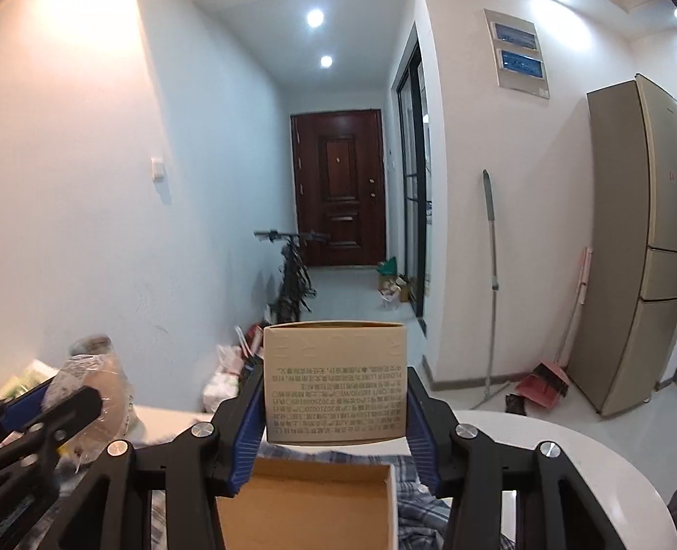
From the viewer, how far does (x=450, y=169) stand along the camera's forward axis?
4.071ft

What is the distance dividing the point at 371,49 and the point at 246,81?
1.168 m

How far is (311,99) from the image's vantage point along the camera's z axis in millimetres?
3564

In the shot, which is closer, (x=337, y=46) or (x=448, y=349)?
(x=448, y=349)

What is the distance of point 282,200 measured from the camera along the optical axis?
3.355 meters

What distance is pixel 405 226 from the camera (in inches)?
117.11

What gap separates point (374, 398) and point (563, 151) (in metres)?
1.726

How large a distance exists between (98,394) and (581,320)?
200.6 cm

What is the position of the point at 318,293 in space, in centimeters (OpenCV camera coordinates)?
(-22.0, 19.8, 326.2)

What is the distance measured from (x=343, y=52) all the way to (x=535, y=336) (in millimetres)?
2789

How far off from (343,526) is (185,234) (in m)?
1.427

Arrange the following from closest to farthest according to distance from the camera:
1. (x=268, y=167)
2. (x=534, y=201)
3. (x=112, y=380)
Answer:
(x=112, y=380) → (x=534, y=201) → (x=268, y=167)

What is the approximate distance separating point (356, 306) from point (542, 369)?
1.825m

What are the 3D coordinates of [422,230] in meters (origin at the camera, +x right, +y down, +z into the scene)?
(0.681, -0.369, 2.367)

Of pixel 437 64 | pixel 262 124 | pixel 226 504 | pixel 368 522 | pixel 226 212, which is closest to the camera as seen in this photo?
pixel 368 522

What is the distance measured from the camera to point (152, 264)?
107.9 centimetres

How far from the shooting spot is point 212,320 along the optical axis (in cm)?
159.2

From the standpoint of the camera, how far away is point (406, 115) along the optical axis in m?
2.451

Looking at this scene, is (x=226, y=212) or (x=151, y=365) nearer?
(x=151, y=365)

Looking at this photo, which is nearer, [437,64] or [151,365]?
[151,365]

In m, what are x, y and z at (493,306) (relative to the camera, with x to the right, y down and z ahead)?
(0.760, 0.143, 1.321)

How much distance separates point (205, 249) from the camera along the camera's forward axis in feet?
5.089

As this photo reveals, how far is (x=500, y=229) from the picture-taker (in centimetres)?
128.7
